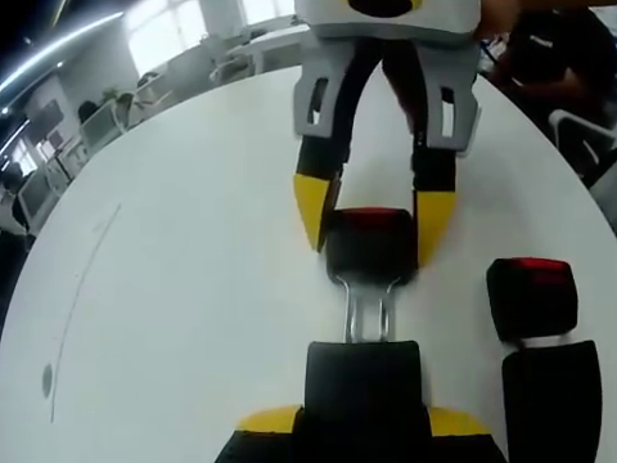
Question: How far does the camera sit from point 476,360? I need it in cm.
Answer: 11.4 centimetres from the camera.

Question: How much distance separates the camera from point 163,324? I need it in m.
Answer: About 0.176 metres.

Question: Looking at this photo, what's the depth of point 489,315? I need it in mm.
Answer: The depth is 128 millimetres.

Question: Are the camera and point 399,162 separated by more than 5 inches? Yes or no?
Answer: Yes.

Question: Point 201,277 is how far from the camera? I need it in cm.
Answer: Estimated at 19.5 centimetres.

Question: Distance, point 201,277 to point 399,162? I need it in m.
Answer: It comes to 0.191 metres.

